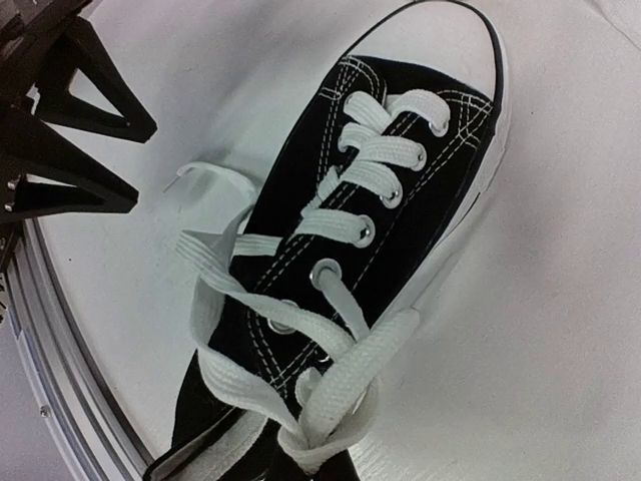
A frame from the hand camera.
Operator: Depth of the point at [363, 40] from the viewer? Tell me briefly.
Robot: About 14.3 cm from the camera.
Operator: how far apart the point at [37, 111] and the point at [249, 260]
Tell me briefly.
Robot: Just about 16.0 cm.
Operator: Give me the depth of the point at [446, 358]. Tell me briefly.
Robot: Approximately 13.4 cm.
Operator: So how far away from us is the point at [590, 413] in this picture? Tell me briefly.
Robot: The depth is 10.3 cm.
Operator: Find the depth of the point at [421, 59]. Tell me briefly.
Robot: It's about 11.8 cm away.
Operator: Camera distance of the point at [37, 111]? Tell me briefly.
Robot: 14.5 cm.
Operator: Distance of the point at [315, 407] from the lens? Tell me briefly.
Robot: The point at [315, 407] sits about 7.9 cm away.
